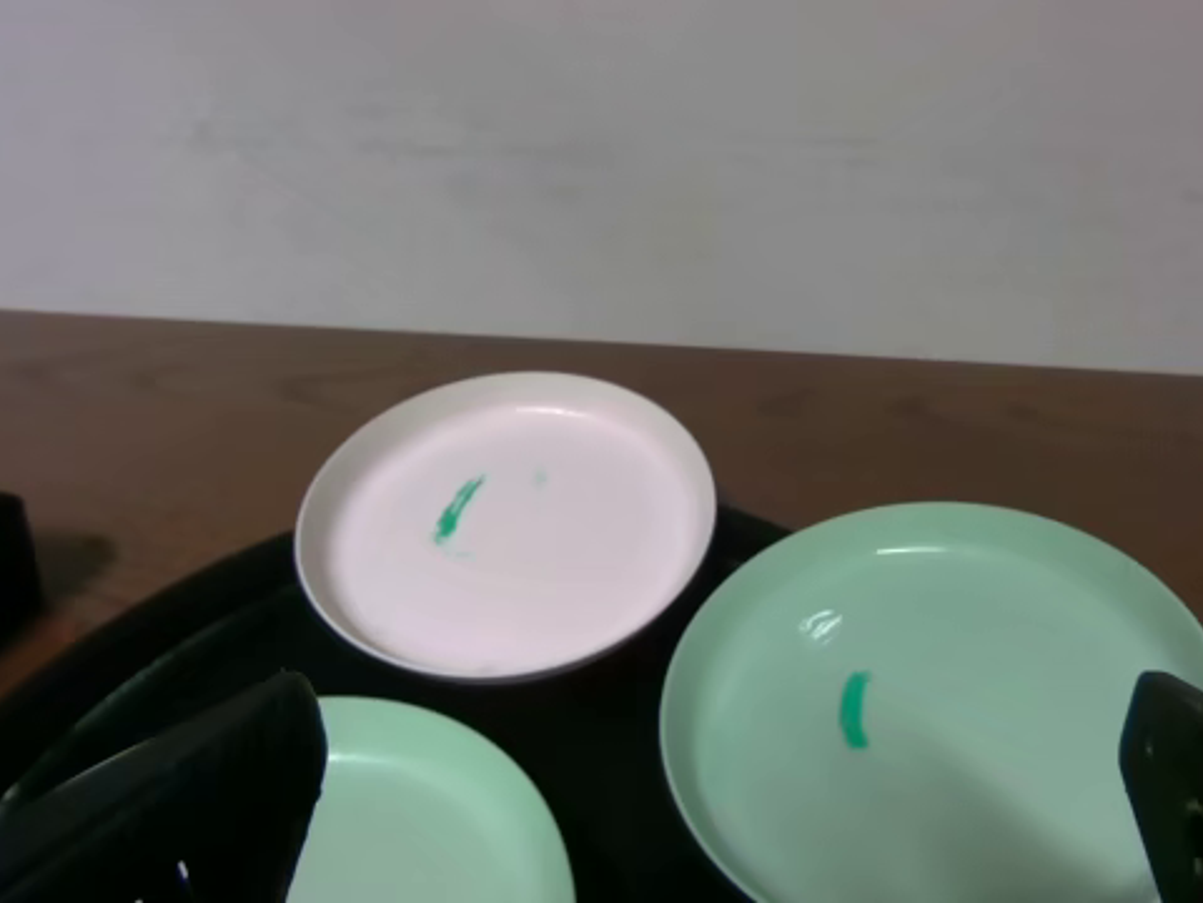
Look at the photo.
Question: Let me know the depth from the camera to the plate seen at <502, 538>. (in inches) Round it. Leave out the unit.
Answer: 14

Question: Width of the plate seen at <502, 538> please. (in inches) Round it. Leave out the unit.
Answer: 7

